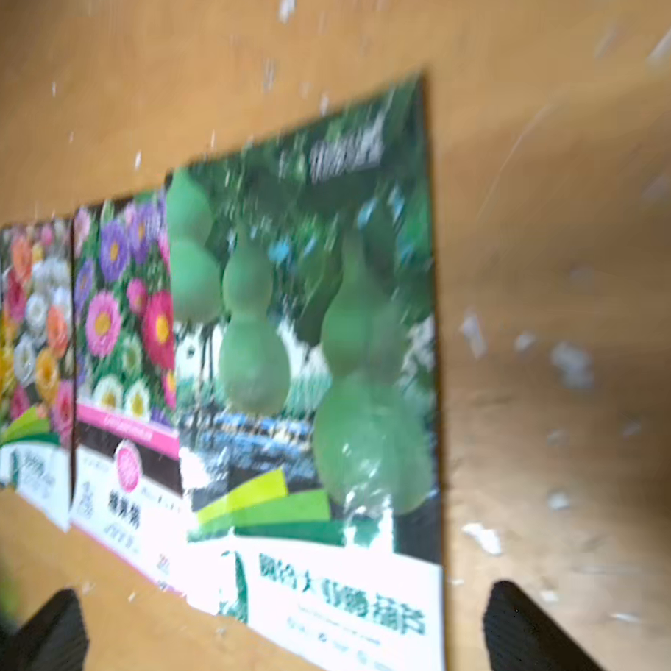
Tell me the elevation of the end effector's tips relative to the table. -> 6.7 cm
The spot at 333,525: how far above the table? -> 0.0 cm
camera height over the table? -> 13.6 cm
